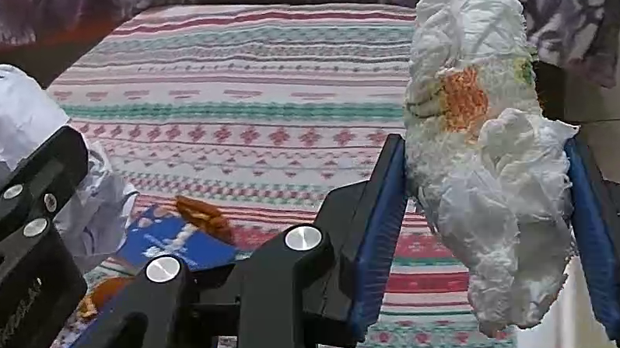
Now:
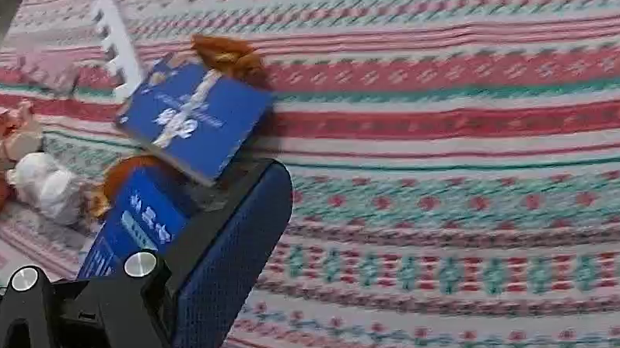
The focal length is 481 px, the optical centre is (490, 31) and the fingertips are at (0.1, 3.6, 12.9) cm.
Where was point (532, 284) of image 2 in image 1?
out of view
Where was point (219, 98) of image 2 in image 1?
[195, 245]
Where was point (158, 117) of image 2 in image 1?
[145, 251]
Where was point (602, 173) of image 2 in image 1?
[474, 320]
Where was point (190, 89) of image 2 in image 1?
[171, 235]
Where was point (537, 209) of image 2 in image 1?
[425, 343]
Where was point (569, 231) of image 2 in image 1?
out of view
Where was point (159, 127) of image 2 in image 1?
[146, 258]
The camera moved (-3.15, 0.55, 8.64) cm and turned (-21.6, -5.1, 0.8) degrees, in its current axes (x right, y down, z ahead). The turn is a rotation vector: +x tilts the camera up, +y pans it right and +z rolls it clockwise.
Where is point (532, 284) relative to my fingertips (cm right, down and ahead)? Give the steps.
Match in image 1: out of view, so can't triangulate
Depth ≈ 17.1 cm
Right of the camera ≈ 1.7 cm
Down from the camera ≈ 10.0 cm
Offset = (right, down, depth) − fingertips = (1.7, 10.0, 17.1) − (0.1, 3.6, 12.9) = (1.6, 6.4, 4.2) cm
Is that point where the fingertips would close? no
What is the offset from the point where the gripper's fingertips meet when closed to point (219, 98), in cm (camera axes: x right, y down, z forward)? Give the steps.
Match in image 1: (195, 245)
Lens distortion: too large to triangulate
Depth ≈ 21.6 cm
Right of the camera ≈ -13.8 cm
Down from the camera ≈ 3.4 cm
Offset = (right, down, depth) − fingertips = (-13.8, 3.4, 21.6) − (0.1, 3.6, 12.9) = (-13.9, -0.2, 8.7) cm
Is that point where the fingertips would close? no
